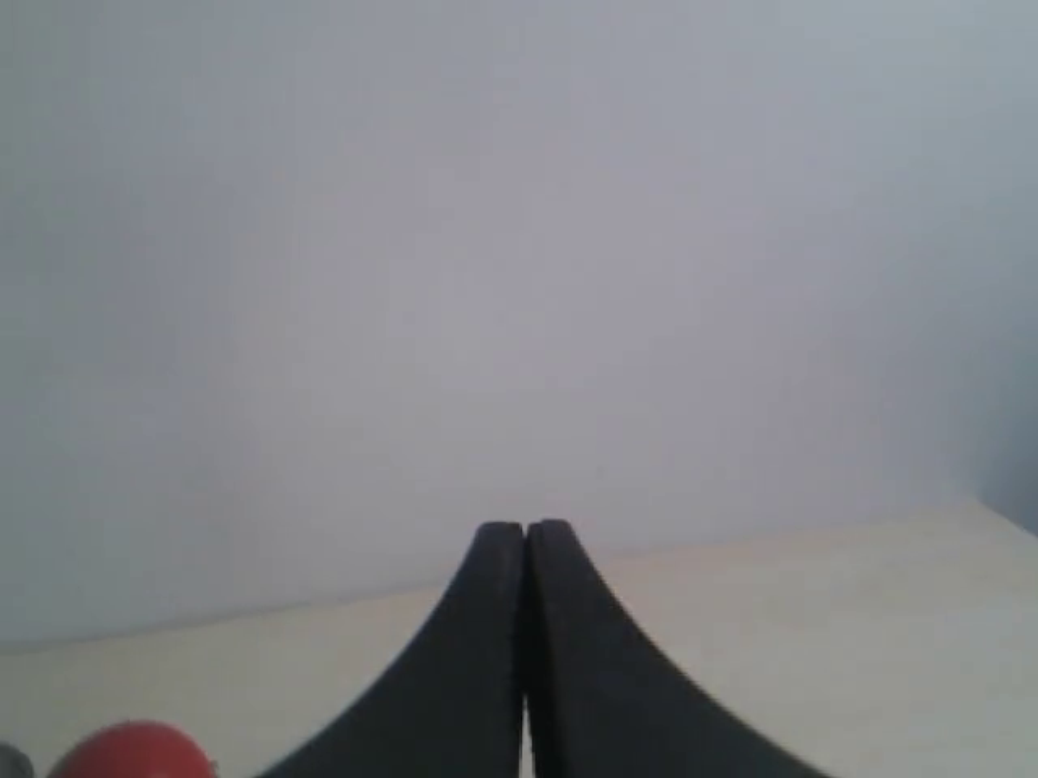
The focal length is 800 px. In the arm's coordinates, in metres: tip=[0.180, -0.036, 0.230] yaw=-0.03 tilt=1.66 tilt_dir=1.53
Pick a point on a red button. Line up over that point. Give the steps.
Red button: pixel (138, 751)
Spot straight below the gripper: below the image
Offset right in the image ≈ -0.230 m
Offset up in the image ≈ 0.253 m
Image right, in the arm's axes = (cos(yaw), sin(yaw)) = (cos(-0.03), sin(-0.03)) = (1.000, -0.030)
Image up, in the arm's axes = (-sin(yaw), cos(yaw)) = (0.030, 1.000)
Move = offset right × image right + offset up × image up = -0.230 × (1.000, -0.030) + 0.253 × (0.030, 1.000) = (-0.222, 0.260) m
Goal = tip + move = (0.180, -0.036) + (-0.222, 0.260) = (-0.042, 0.224) m
Distance to move = √((-0.222)² + 0.260²) = 0.342 m
Lined up already (within 0.02 m)? 0.342 ≥ 0.02, so no
